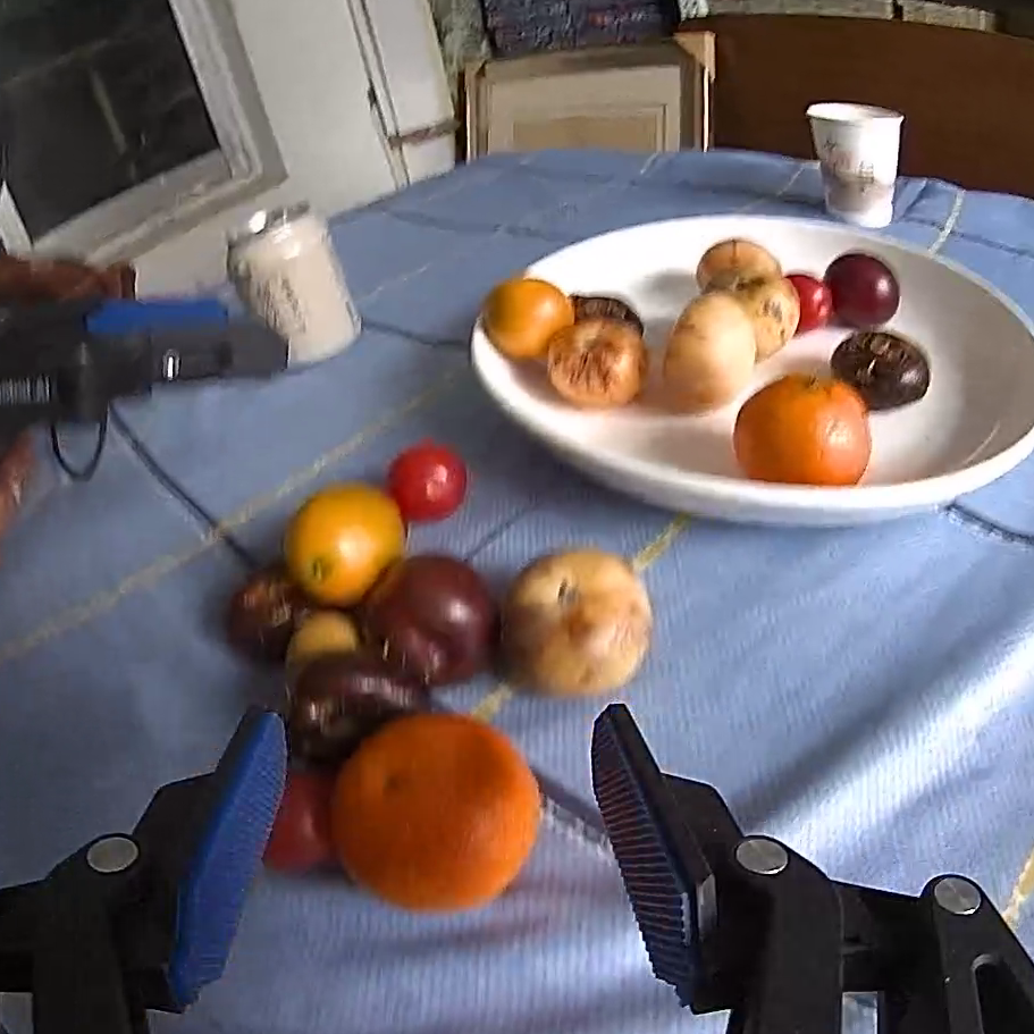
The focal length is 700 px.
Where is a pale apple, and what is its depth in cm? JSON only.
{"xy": [577, 619], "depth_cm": 17.7}
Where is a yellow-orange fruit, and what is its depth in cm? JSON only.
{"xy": [342, 545], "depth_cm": 20.2}
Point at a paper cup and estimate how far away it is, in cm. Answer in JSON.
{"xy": [855, 162], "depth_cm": 37.6}
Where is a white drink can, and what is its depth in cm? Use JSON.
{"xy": [293, 284], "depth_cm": 36.9}
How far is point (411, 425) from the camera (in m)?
0.324
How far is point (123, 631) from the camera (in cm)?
26.0
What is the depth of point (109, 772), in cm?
20.2
